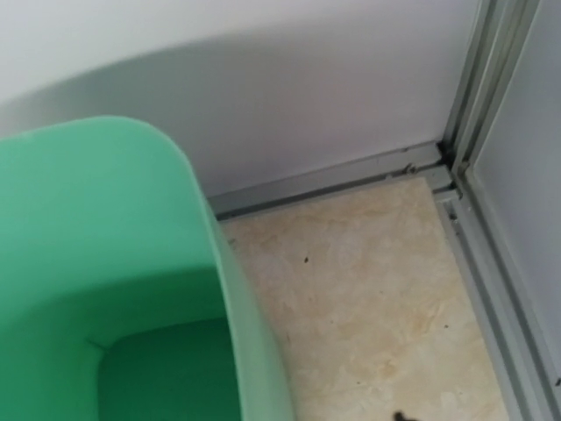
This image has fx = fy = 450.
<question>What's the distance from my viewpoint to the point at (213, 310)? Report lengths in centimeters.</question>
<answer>I'd say 38.1 centimeters.</answer>
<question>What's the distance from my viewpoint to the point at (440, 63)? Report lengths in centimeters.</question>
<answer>I'd say 35.9 centimeters.</answer>
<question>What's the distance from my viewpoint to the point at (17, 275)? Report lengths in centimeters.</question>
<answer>I'd say 26.2 centimeters.</answer>
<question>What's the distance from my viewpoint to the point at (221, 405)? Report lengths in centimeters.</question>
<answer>I'd say 36.2 centimeters.</answer>
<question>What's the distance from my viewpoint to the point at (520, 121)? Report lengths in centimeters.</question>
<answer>I'd say 35.7 centimeters.</answer>
